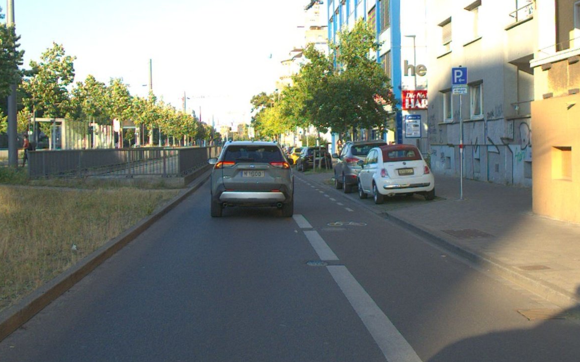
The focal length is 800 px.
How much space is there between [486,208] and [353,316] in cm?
1043

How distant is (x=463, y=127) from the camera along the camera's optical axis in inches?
1208

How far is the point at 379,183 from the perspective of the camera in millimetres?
21293

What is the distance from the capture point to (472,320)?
715 cm

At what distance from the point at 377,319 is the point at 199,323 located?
1.59 m

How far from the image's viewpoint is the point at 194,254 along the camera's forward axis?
11.6 m

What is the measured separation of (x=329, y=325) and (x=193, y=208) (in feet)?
44.0

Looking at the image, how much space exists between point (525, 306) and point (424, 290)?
122 centimetres

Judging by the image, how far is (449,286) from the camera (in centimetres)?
884

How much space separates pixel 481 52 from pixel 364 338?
23026mm

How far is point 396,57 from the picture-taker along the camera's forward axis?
43.9 metres

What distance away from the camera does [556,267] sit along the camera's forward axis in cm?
930

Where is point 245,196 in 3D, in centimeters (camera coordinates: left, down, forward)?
(93, 31, 1687)

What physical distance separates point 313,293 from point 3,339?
3254 millimetres

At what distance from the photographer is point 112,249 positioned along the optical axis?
11632 mm

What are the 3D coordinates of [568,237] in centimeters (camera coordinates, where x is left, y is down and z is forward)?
(-412, 80, 1182)

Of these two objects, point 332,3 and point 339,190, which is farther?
point 332,3

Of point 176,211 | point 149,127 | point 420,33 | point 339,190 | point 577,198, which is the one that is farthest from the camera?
point 149,127

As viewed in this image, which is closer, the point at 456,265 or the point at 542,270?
the point at 542,270

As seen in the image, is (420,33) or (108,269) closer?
(108,269)

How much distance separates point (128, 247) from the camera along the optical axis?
41.3ft

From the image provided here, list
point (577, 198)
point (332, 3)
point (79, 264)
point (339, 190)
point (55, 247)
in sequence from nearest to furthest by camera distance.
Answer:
point (79, 264) → point (55, 247) → point (577, 198) → point (339, 190) → point (332, 3)

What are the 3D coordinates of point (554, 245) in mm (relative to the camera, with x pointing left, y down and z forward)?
(-3687, 855, 11113)
